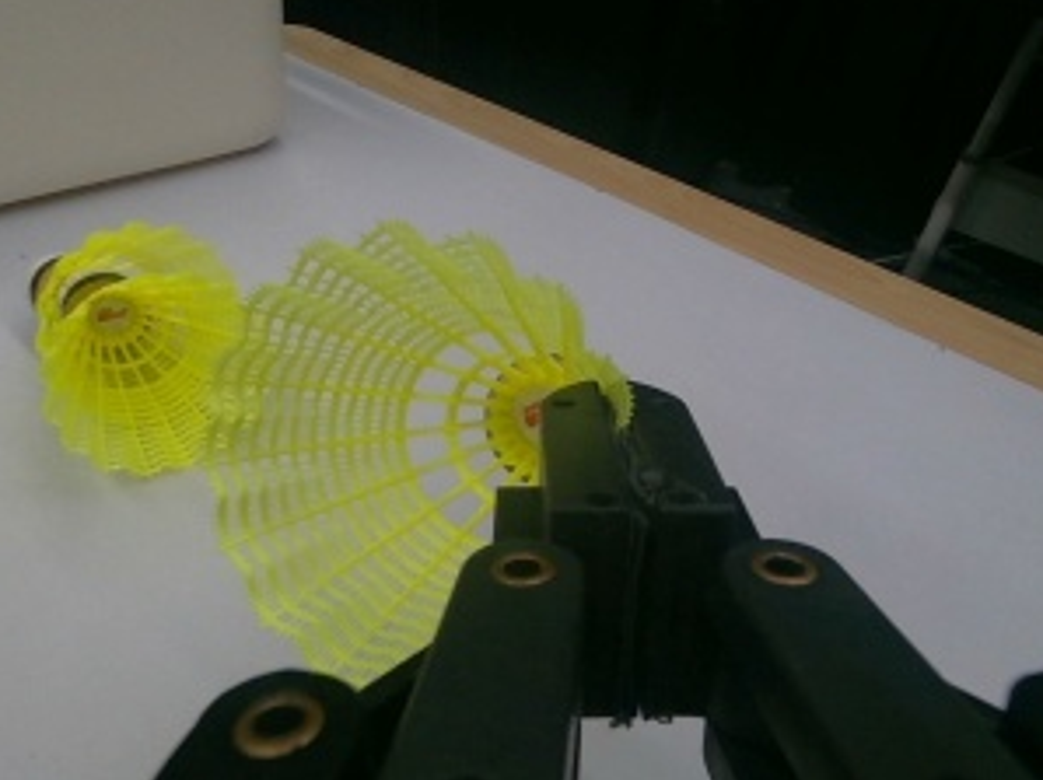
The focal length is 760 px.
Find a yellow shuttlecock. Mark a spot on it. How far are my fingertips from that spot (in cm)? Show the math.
Where the fingertips would meet: pixel (601, 439), depth ≈ 11.2 cm
Yellow shuttlecock: pixel (138, 295), depth ≈ 24.7 cm
Forward = object depth - fingertip depth = 24.7 - 11.2 = 13.5 cm
Right of the fingertips ≈ -14.0 cm
Down from the fingertips ≈ -3.9 cm
Straight-line distance = √(forward² + right² + down²) = √(13.5² + (-14.0)² + (-3.9)²) = 19.8 cm
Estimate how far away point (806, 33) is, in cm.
150.0
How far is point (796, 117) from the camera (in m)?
1.592
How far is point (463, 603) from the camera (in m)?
0.067
